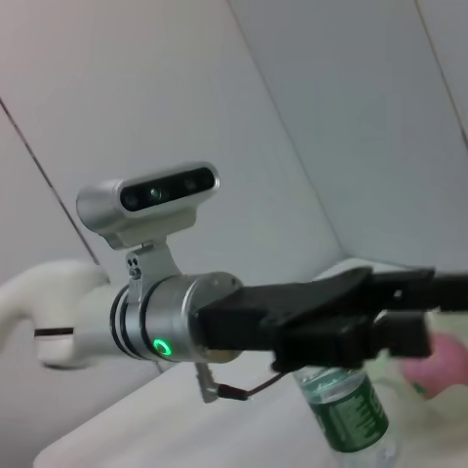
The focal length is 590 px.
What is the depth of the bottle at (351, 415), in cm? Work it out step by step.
Actual size ≈ 5.7 cm
Opposite edges: (322, 430), (380, 402)
Size in the image = √((380 − 322)² + (430 − 402)²) = 64 px
Depth = focal length × actual size / size in the image = 590 × 5.7 / 64 = 52.5 cm
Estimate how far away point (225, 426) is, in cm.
70.8
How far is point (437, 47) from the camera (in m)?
0.606
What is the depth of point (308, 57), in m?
0.828
